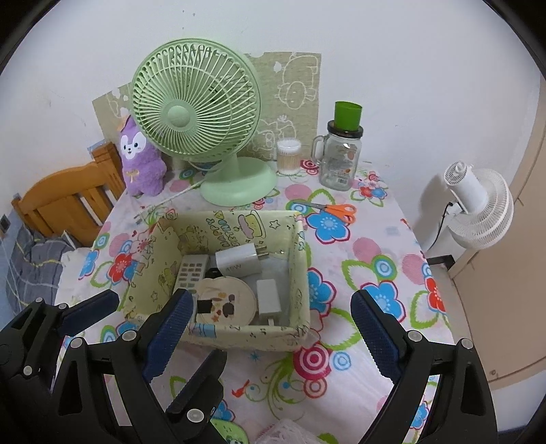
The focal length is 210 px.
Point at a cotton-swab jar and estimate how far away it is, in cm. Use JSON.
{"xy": [289, 148], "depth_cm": 43.0}
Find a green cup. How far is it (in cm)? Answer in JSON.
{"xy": [347, 113], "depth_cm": 31.2}
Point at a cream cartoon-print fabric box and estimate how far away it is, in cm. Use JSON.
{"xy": [207, 232], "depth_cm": 28.5}
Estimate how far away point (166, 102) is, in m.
0.216
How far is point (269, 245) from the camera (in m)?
0.298
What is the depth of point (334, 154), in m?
0.375
